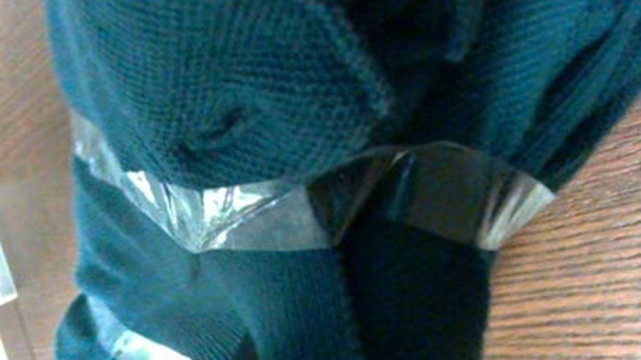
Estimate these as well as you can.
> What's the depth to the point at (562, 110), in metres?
It's roughly 0.100 metres from the lens.
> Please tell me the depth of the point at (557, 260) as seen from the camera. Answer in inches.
It's about 4.4 inches away.
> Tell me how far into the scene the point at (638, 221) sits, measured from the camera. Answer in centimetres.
It's 10.3 centimetres away.
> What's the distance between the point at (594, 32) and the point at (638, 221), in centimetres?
About 4.3 centimetres apart.
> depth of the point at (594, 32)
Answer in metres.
Its depth is about 0.095 metres.
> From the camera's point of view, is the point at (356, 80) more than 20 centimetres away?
No.
